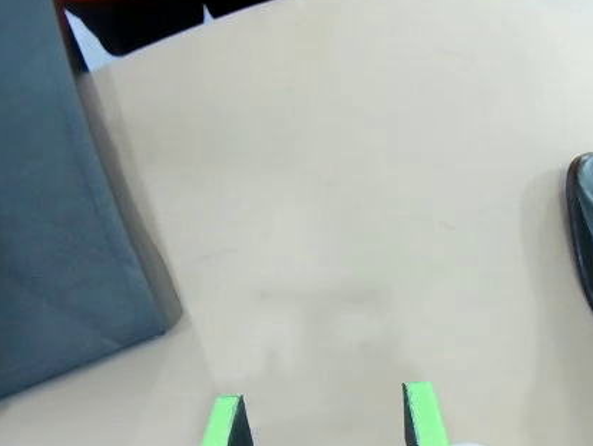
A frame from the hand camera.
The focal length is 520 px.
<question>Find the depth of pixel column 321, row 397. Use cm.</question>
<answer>~31.0 centimeters</answer>
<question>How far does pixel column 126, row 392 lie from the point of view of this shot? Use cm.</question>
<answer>~31.1 centimeters</answer>
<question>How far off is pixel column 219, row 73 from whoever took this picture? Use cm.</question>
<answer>~36.7 centimeters</answer>
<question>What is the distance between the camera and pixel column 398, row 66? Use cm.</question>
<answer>~36.9 centimeters</answer>
